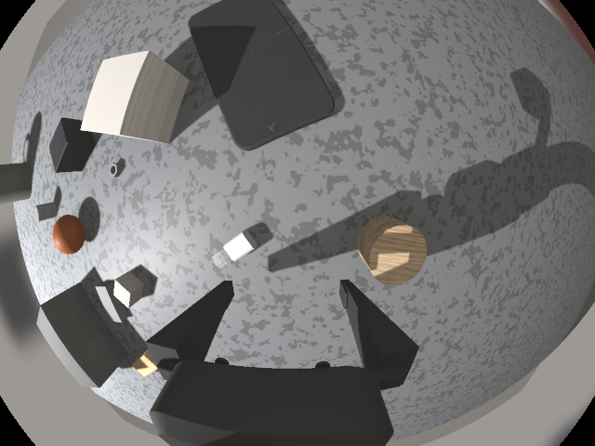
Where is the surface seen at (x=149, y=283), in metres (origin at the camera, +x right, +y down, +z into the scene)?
(-0.151, 0.062, 0.175)

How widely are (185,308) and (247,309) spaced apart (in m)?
0.066

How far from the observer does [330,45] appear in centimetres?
12.7

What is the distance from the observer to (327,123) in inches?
5.56

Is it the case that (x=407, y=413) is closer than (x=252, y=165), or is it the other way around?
(x=252, y=165)

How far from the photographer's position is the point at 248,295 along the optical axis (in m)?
0.171

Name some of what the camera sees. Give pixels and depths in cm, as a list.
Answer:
- phone [258, 71]: 12.7 cm
- block [128, 289]: 15.5 cm
- nut [112, 169]: 15.0 cm
- cylinder [391, 250]: 12.4 cm
- cube [135, 98]: 9.1 cm
- plug [234, 249]: 15.0 cm

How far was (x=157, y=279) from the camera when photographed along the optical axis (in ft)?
0.569

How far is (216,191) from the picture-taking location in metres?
0.154

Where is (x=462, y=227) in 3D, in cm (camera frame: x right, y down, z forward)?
(14.7, 0.4, 15.1)

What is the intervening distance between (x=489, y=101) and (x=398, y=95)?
112mm

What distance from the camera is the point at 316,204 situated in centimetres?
15.3

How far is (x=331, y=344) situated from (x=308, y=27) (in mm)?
282

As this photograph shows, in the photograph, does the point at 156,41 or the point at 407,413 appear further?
the point at 407,413

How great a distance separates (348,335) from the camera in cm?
17.6

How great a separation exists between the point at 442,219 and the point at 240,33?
0.743ft

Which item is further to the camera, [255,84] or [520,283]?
[520,283]

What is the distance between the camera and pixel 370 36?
4.83 inches
